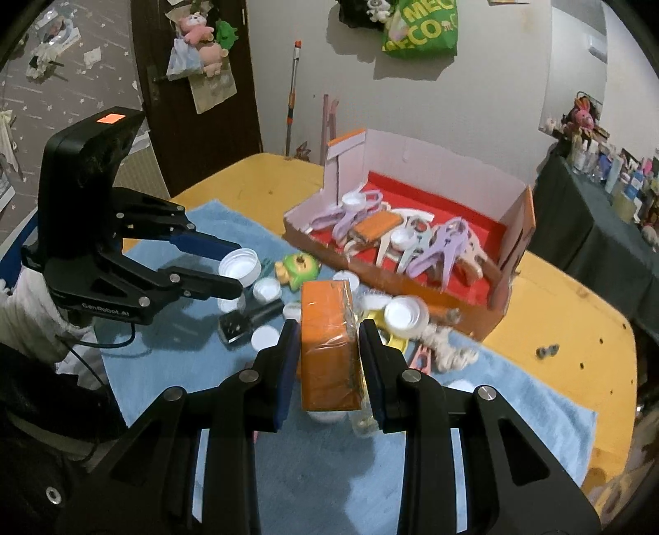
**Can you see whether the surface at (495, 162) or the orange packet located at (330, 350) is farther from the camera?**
surface at (495, 162)

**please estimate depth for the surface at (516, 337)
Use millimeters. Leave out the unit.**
230

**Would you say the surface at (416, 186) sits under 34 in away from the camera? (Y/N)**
Y

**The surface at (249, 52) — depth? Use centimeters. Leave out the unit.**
121.6

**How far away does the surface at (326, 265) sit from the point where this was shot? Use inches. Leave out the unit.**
12.1

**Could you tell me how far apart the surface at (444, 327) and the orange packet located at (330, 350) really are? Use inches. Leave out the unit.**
6.3

